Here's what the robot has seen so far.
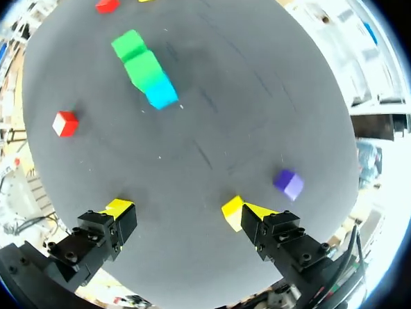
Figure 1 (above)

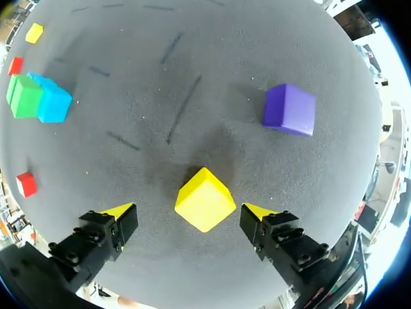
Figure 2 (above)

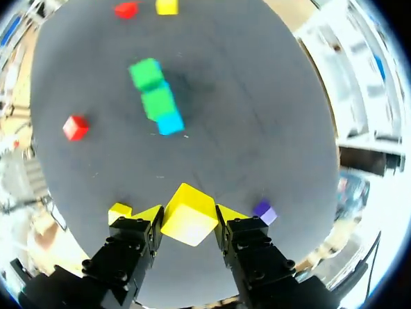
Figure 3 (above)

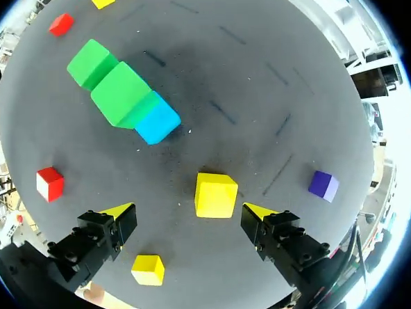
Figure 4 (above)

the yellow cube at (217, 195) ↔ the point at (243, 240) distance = 0.092 meters.
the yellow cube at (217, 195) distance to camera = 0.106 meters.
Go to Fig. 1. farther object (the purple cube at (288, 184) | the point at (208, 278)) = The point at (208, 278).
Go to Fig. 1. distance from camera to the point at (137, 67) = 0.111 meters.
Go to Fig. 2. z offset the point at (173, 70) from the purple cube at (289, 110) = 0.021 meters.
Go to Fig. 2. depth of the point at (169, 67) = 0.097 meters.
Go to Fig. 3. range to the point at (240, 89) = 0.212 meters.
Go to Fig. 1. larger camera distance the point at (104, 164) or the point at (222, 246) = The point at (222, 246).
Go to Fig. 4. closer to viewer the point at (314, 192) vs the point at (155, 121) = The point at (155, 121).
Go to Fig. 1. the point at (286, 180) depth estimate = 0.179 meters.
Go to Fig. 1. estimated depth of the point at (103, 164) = 0.175 meters.
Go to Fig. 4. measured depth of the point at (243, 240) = 0.150 meters.
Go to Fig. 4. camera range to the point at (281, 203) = 0.150 meters.
